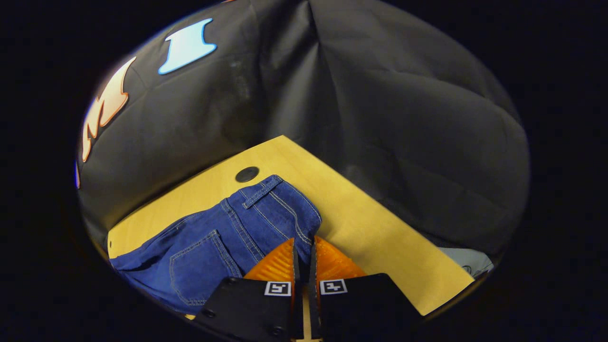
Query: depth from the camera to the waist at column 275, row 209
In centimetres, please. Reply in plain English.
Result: Measured from the camera, the waist at column 275, row 209 is 17.1 cm away.
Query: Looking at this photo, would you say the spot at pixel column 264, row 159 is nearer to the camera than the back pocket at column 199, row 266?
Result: no
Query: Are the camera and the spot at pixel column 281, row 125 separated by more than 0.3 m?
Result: yes
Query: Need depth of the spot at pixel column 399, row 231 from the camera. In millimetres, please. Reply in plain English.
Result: The range from the camera to the spot at pixel column 399, row 231 is 126 mm.
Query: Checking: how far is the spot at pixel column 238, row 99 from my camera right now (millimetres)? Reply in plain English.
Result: The spot at pixel column 238, row 99 appears at a camera distance of 300 mm.
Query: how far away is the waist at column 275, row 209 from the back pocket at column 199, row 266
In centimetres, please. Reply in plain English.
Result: From the back pocket at column 199, row 266 to the waist at column 275, row 209 it is 12.6 cm.
